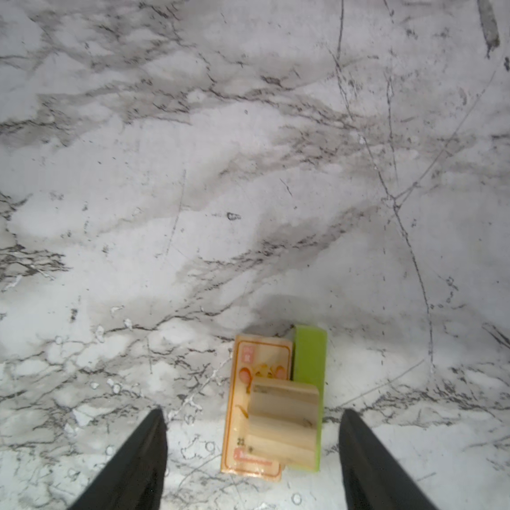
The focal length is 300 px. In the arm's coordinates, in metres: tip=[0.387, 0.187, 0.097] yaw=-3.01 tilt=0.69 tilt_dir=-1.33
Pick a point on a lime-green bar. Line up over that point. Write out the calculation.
Lime-green bar: pixel (310, 337)
Where the gripper would land: (259, 399)
Gap right in the picture ≈ 0.024 m
Gap up in the picture ≈ 0.025 m
Picture right, in the arm's axes = (cos(yaw), sin(yaw)) = (cos(-3.01), sin(-3.01)) = (-0.991, -0.131)
Picture up, in the arm's axes = (-sin(yaw), cos(yaw)) = (0.131, -0.991)
Move = gap right × picture right + gap up × picture up = 0.024 × (-0.991, -0.131) + 0.025 × (0.131, -0.991) = (-0.021, -0.028) m
Goal = tip + move = (0.387, 0.187) + (-0.021, -0.028) = (0.366, 0.159) m
Length of the move = √((-0.021)² + (-0.028)²) = 0.035 m
Lined up to begin with (within 0.02 m)? 0.035 ≥ 0.02, so no
